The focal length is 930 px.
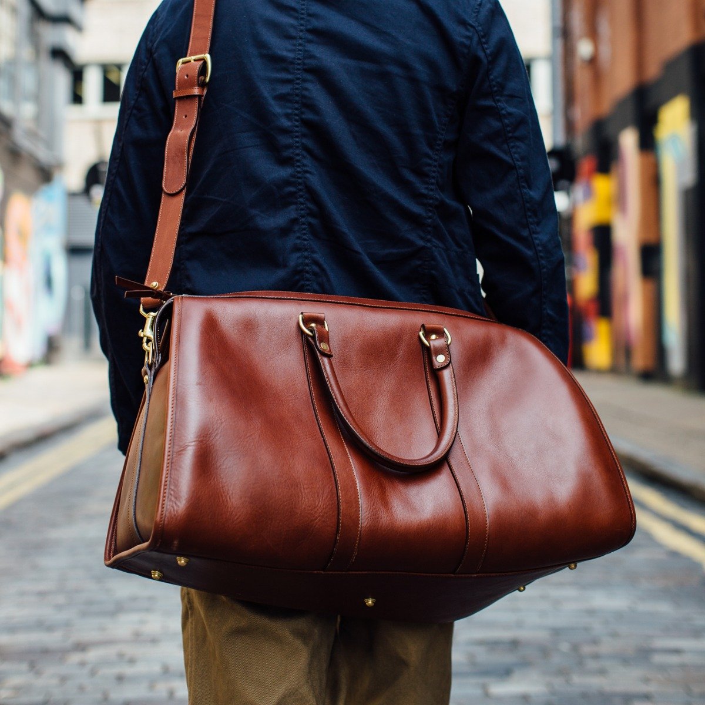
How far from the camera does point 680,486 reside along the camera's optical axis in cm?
635

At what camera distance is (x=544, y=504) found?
138cm

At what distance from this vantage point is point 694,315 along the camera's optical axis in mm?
13172

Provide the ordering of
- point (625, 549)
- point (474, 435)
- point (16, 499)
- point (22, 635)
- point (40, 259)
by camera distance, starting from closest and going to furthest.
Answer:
1. point (474, 435)
2. point (22, 635)
3. point (625, 549)
4. point (16, 499)
5. point (40, 259)

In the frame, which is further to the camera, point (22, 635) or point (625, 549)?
point (625, 549)

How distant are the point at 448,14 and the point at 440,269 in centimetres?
41

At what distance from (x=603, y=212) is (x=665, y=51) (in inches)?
180

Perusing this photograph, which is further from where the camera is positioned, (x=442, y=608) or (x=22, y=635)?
(x=22, y=635)

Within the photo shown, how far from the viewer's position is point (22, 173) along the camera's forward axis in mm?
17844

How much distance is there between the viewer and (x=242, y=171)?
144cm

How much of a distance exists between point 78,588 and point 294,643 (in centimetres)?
306

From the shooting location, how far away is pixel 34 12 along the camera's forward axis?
62.9 ft

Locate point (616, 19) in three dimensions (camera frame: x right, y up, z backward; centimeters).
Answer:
(487, 614, -1708)

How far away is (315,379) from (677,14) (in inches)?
566

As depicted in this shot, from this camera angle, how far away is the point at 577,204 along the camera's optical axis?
2061 centimetres

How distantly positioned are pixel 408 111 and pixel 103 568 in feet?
11.9

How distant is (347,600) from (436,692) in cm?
34

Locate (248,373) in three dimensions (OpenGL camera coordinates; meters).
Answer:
(-0.14, -0.03, -1.28)

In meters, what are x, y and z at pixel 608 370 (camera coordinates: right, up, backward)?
(5.13, -0.36, -18.55)

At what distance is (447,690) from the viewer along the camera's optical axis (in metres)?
1.61

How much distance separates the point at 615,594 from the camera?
4098 millimetres

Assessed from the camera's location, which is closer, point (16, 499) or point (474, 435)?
point (474, 435)

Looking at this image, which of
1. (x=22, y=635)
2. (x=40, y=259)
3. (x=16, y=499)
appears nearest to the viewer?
(x=22, y=635)
